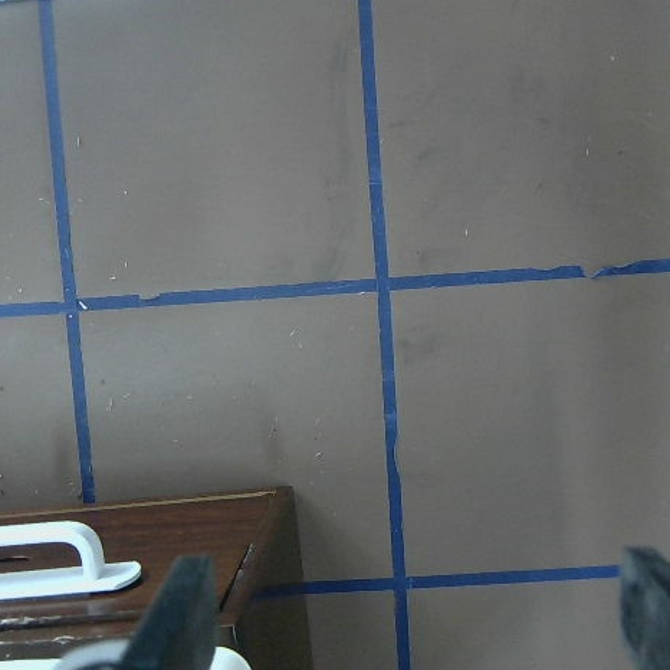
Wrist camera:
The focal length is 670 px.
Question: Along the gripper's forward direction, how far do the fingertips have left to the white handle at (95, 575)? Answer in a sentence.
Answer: Looking down the gripper's axis, the fingertips are behind the white handle at (95, 575) by 0.229 m.

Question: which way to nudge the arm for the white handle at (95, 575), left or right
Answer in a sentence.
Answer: With respect to the fingers, the white handle at (95, 575) is located on the left.

